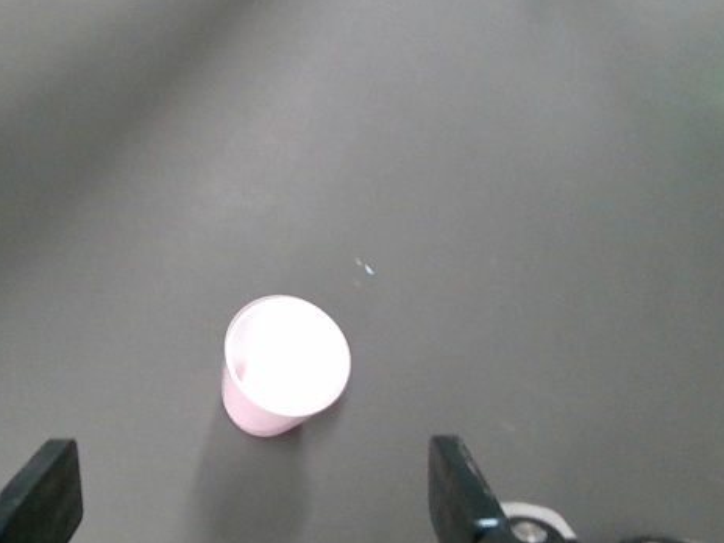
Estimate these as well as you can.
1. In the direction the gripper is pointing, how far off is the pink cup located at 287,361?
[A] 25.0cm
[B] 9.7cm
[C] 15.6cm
A
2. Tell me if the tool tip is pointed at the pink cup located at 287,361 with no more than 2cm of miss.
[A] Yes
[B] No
B
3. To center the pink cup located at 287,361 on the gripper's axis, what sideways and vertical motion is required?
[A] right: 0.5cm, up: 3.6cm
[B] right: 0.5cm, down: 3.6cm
B
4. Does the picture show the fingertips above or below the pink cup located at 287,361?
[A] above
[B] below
B
